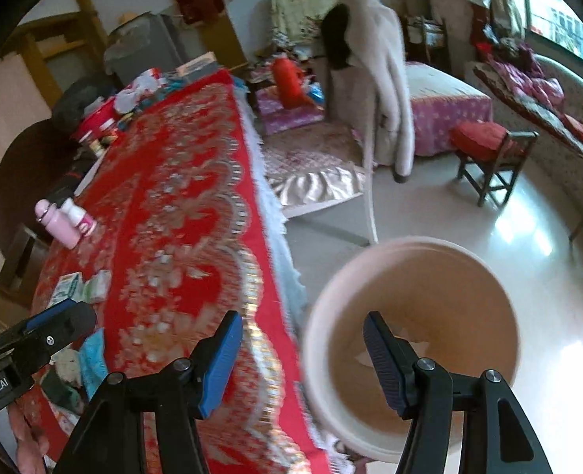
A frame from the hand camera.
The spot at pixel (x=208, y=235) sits 31.2 centimeters from the camera.
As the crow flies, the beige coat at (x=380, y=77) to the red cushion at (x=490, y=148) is 80.9 centimeters.
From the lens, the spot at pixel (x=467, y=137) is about 90.5 centimeters away.
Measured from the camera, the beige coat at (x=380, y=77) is 45.0 centimeters away.
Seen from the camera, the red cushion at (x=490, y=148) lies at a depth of 80.3 centimeters.
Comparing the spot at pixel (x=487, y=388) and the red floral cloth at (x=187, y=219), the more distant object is the red floral cloth at (x=187, y=219).
